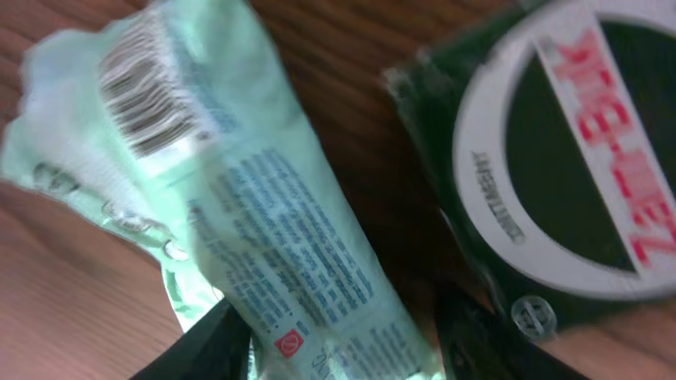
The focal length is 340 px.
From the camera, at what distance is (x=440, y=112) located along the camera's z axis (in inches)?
2.56

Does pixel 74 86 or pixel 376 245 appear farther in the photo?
pixel 376 245

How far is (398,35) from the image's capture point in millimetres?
86

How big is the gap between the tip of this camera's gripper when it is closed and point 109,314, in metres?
0.088

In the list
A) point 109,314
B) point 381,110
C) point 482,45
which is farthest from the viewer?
point 109,314

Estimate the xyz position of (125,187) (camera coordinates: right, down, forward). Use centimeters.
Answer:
(-4.4, 0.0, 7.1)

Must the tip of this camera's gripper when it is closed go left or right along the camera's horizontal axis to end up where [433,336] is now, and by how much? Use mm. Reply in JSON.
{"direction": "right", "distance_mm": 30}

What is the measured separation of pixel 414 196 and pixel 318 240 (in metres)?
0.035

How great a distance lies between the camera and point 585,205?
62 mm

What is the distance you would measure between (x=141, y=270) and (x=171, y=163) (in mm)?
73

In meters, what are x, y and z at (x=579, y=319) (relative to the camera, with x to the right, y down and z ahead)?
(0.049, 0.026, 0.068)

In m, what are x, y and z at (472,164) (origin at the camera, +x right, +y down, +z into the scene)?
(0.026, -0.005, 0.065)

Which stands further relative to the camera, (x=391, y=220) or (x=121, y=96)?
(x=391, y=220)

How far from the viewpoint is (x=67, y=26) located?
10.3 cm

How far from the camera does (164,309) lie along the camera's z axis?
11.9 centimetres

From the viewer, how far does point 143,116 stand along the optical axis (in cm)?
6.3

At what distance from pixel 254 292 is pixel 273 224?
15 millimetres

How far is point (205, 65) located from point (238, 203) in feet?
0.088

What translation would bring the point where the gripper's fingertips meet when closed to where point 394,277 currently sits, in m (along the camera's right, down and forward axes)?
(0.018, -0.009, 0.005)

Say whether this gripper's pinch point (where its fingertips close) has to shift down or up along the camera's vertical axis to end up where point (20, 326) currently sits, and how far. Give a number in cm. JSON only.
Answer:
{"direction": "down", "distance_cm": 2.0}

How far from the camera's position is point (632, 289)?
0.209ft

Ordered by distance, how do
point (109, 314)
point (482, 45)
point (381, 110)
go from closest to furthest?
point (482, 45)
point (381, 110)
point (109, 314)

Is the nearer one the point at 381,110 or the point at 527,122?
the point at 527,122

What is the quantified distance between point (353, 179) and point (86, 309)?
0.369ft

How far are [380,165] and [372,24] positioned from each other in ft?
0.119

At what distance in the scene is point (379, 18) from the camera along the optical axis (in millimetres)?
86

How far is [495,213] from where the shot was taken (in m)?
0.066
